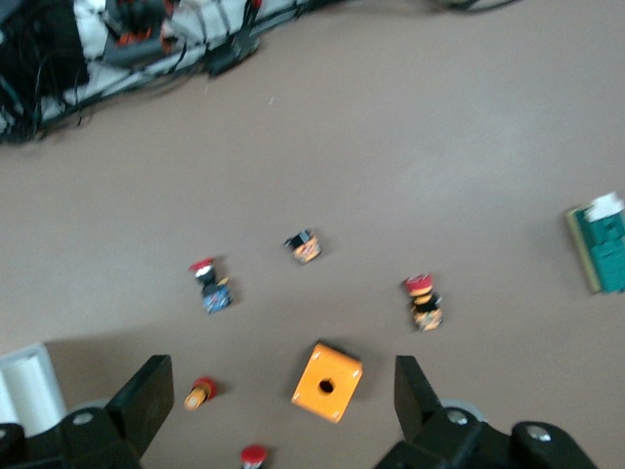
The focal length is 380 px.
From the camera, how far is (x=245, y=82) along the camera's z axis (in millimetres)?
574

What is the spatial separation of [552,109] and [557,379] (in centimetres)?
38.9

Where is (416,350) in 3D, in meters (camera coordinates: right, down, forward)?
(0.151, 0.167, 0.564)

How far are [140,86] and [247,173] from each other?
0.22 metres

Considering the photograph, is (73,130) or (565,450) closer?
(565,450)

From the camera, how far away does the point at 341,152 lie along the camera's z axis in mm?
566

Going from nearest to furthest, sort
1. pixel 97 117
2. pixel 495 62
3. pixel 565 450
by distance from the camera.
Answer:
pixel 565 450 < pixel 495 62 < pixel 97 117

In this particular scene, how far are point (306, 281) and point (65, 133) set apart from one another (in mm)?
456

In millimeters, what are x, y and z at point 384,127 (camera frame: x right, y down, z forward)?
(102, -164, 558)

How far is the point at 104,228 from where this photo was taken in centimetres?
60.7

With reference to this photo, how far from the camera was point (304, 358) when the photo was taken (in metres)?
0.58

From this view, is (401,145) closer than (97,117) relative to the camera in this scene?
Yes

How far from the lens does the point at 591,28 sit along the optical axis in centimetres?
52.5

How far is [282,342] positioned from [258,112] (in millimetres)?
353

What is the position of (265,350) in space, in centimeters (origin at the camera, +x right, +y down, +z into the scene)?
(-7.8, 17.3, 58.7)

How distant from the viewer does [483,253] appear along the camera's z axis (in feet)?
1.81

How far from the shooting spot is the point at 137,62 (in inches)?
22.77

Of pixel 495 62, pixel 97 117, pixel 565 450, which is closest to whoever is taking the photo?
pixel 565 450

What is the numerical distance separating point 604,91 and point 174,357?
74.8cm

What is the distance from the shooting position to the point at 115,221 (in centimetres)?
60.4

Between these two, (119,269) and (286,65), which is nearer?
(286,65)

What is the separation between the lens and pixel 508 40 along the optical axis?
1.760 ft

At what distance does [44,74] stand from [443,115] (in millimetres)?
612
